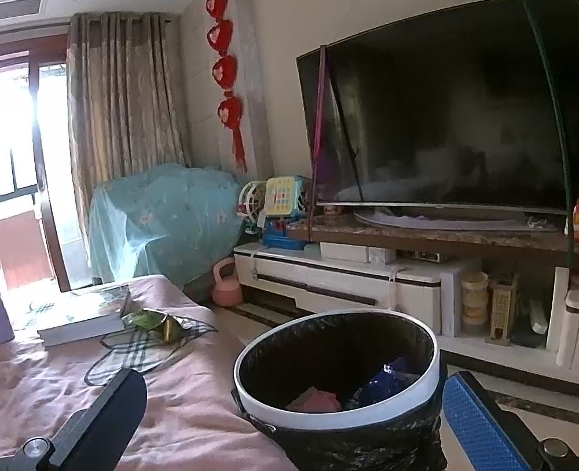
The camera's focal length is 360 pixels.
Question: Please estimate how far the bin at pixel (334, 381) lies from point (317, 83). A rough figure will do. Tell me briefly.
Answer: Close to 133cm.

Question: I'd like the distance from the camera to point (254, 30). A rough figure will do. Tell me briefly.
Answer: The depth is 196cm.

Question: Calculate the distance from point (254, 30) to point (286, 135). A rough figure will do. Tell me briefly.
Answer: They're about 75cm apart.

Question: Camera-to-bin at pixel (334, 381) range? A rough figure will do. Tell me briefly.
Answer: Approximately 41cm.

